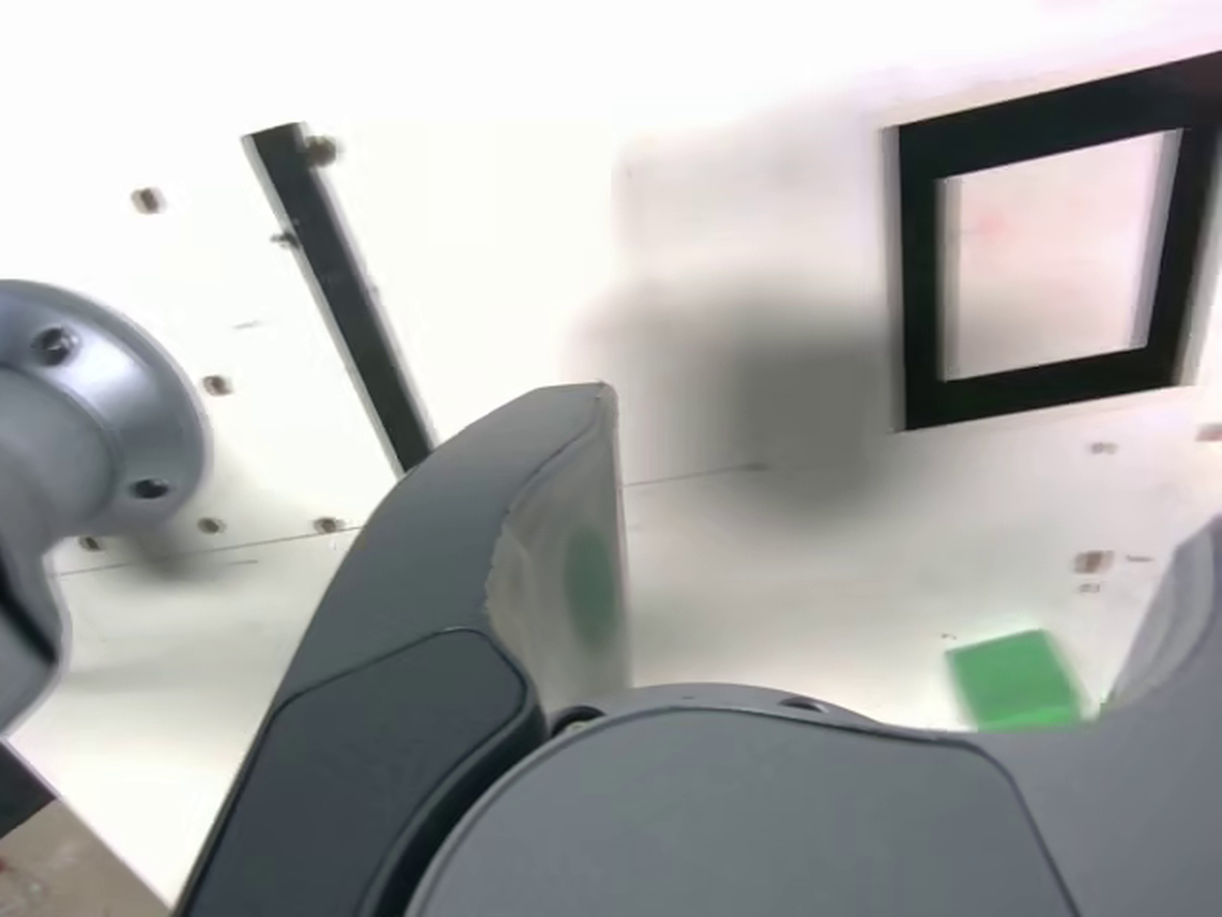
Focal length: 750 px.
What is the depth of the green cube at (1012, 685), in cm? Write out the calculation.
Actual span ≈ 4.6 cm
Endpoints: (958, 700), (1071, 671)
Apparent span = √((1071 - 958)² + (700 - 671)²) = 117 px
Depth = focal length · actual span / apparent span = 750 · 4.6 / 117 = 29.5 cm
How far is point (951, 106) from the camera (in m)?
0.213
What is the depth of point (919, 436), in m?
0.272
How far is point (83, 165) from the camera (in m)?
0.235
